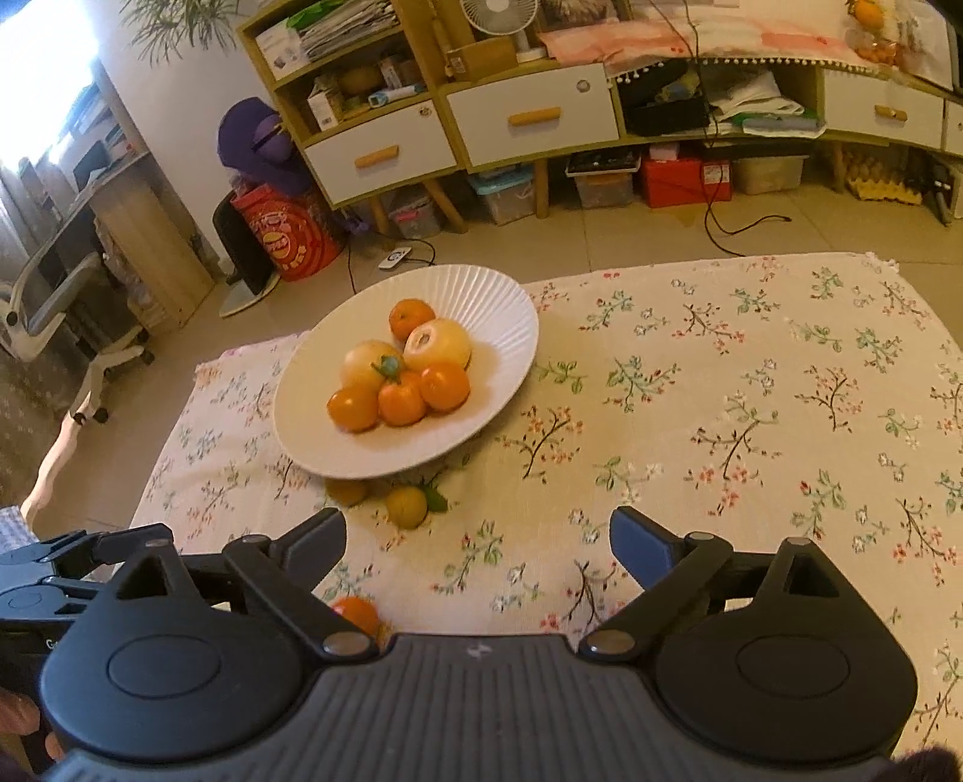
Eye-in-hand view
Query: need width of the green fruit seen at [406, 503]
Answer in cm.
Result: roughly 2.5 cm
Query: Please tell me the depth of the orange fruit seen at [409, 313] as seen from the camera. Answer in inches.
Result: Roughly 13.5 in.
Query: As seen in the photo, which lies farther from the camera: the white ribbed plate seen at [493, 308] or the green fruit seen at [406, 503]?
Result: Farther: the white ribbed plate
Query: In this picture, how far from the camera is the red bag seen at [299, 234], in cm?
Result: Somewhere near 121.5 cm.
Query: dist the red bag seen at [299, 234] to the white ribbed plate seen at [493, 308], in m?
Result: roughly 1.135 m
